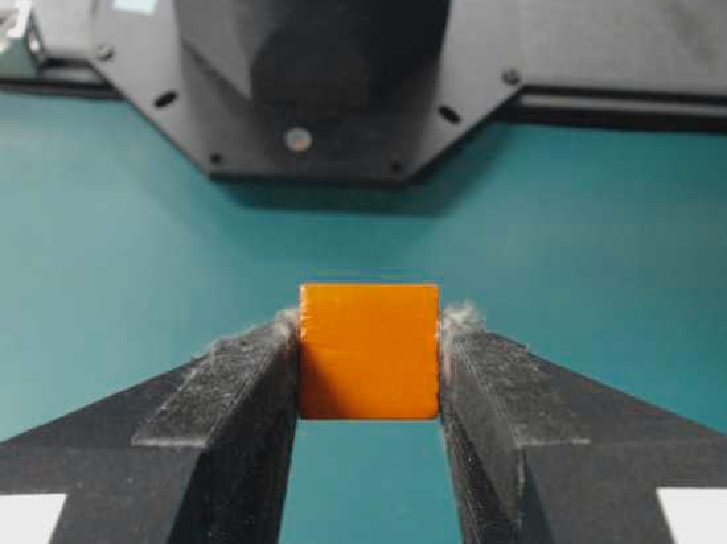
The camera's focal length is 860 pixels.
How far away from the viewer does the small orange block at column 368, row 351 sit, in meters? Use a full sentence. From the lens, the small orange block at column 368, row 351 is about 0.16 meters away.
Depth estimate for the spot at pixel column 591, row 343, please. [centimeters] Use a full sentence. From where the picture was taken, the spot at pixel column 591, row 343 is about 34 centimeters away.
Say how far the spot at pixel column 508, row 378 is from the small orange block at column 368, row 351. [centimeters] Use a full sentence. Between the spot at pixel column 508, row 378 and the small orange block at column 368, row 351, the distance is 5 centimeters.
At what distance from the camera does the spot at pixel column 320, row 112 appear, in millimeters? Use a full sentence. The range from the camera to the spot at pixel column 320, row 112 is 354 millimeters.
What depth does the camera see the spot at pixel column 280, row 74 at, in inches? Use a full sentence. The spot at pixel column 280, row 74 is at a depth of 13 inches.
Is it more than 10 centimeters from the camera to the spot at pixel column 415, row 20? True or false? true
